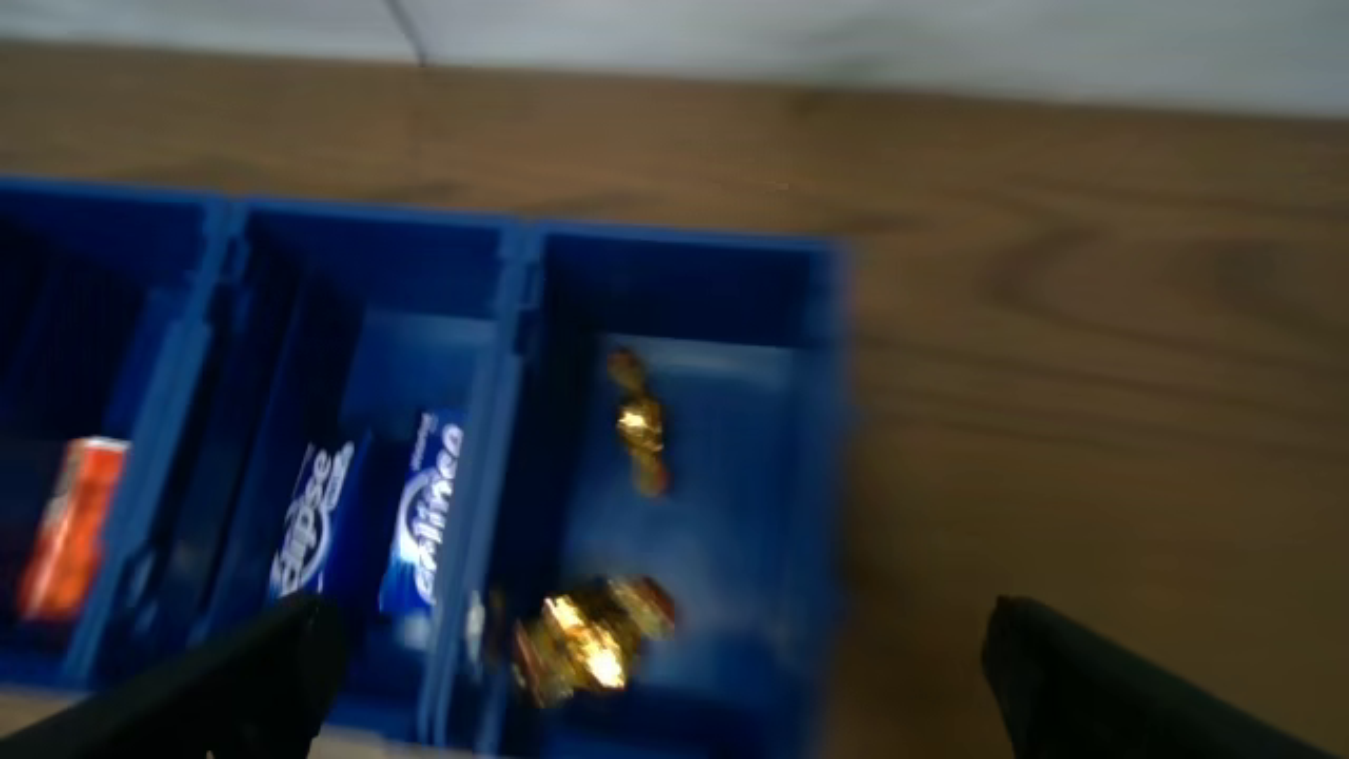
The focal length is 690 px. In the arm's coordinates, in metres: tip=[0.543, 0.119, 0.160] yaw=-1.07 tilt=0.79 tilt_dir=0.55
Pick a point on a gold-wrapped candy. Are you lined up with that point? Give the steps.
Gold-wrapped candy: at (578, 644)
Spot straight below the gripper: (696, 594)
Gap right in the image ≈ -0.041 m
Gap up in the image ≈ -0.017 m
Image right, in the arm's axes = (cos(yaw), sin(yaw)) = (cos(-1.07), sin(-1.07)) = (0.480, -0.877)
Image up, in the arm's axes = (-sin(yaw), cos(yaw)) = (0.877, 0.480)
Move = gap right * image right + gap up * image up = -0.041 * (0.480, -0.877) + (-0.017) * (0.877, 0.480) = (-0.035, 0.028) m
Goal = tip + move = (0.543, 0.119) + (-0.035, 0.028) = (0.508, 0.147) m
Distance to move = sqrt((-0.035)^2 + 0.028^2) = 0.045 m
Lined up (within 0.02 m)? 0.045 >= 0.02, so no
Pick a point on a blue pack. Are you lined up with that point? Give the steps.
Blue pack: at (433, 466)
Spot straight below the gripper: (696, 594)
Gap right in the image ≈ -0.095 m
Gap up in the image ≈ 0.042 m
Image right, in the arm's axes = (cos(yaw), sin(yaw)) = (cos(-1.07), sin(-1.07)) = (0.480, -0.877)
Image up, in the arm's axes = (-sin(yaw), cos(yaw)) = (0.877, 0.480)
Move = gap right * image right + gap up * image up = -0.095 * (0.480, -0.877) + 0.042 * (0.877, 0.480) = (-0.009, 0.103) m
Goal = tip + move = (0.543, 0.119) + (-0.009, 0.103) = (0.534, 0.222) m
Distance to move = sqrt((-0.009)^2 + 0.103^2) = 0.103 m
Lined up (within 0.02 m)? 0.103 >= 0.02, so no
